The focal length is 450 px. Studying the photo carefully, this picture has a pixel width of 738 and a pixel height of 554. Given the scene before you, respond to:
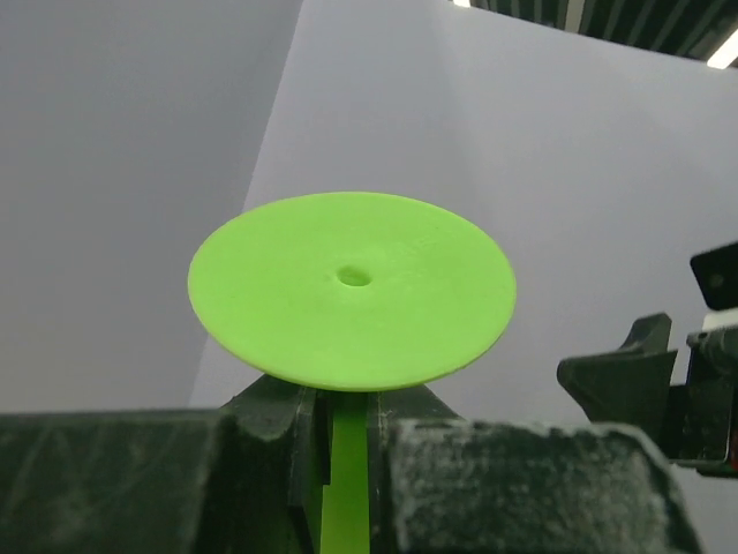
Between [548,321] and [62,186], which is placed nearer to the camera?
[62,186]

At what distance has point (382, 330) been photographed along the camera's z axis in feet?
0.32

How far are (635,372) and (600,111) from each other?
0.53m

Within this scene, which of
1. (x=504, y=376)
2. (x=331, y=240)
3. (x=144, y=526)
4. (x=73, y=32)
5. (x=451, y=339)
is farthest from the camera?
(x=504, y=376)

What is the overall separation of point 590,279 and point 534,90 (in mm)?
294

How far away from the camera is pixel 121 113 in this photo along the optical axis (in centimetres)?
52.9

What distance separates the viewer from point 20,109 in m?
0.43

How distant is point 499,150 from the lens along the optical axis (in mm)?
686

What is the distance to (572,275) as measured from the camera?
0.67 meters

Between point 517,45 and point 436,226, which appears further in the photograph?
point 517,45

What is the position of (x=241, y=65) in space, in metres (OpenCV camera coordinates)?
(-0.199, -0.325, 0.674)

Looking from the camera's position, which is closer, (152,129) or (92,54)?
(92,54)

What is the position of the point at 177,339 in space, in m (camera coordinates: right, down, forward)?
(-0.342, 0.101, 0.780)

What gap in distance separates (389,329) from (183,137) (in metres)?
0.63

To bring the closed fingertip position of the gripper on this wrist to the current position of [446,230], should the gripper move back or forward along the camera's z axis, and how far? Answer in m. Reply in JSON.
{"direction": "back", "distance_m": 0.029}

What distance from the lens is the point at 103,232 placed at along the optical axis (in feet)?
1.86

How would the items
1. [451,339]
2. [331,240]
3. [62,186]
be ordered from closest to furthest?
[451,339] < [331,240] < [62,186]

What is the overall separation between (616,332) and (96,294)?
73.2 centimetres

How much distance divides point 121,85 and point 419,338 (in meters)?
0.57

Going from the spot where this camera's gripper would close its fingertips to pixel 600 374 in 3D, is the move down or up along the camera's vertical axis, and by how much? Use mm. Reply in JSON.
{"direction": "down", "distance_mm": 34}

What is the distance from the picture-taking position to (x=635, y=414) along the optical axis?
0.810 ft

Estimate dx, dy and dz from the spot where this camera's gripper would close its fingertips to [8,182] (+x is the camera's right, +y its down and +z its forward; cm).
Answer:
(-36.4, -11.5, 30.0)

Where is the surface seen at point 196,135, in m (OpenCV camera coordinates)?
(-0.255, -0.210, 0.646)

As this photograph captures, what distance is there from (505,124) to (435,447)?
724mm

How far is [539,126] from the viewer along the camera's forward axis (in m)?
0.67

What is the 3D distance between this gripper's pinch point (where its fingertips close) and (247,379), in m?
0.74

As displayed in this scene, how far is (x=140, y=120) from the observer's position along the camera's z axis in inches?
21.85
